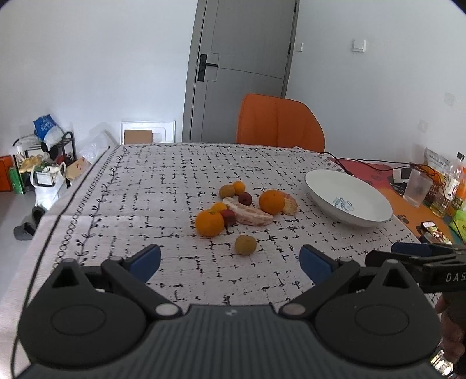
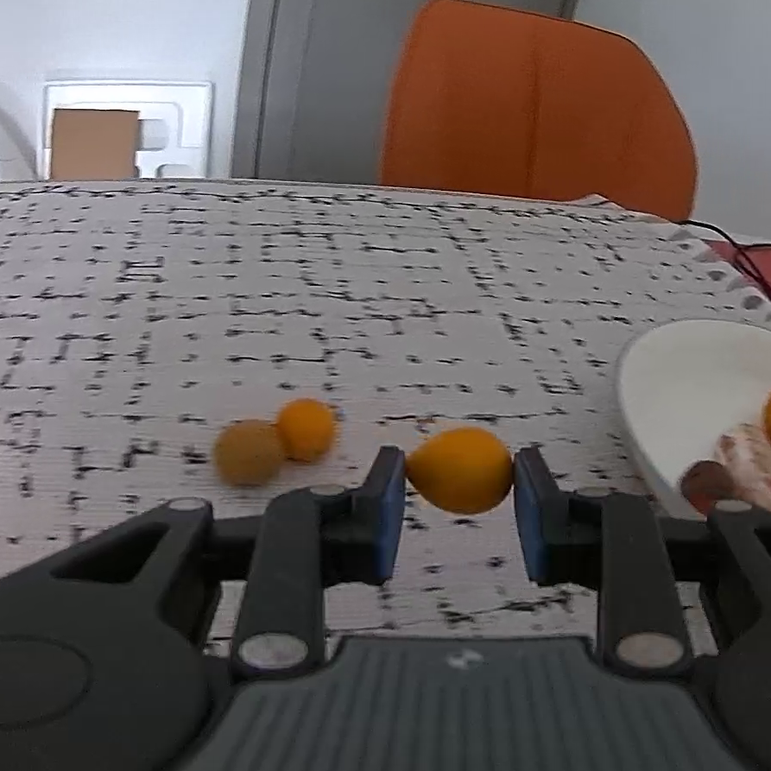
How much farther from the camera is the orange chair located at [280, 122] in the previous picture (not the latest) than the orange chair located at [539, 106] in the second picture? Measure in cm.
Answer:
13.3 centimetres
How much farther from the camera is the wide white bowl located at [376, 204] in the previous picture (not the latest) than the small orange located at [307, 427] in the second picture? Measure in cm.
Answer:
16.0 centimetres
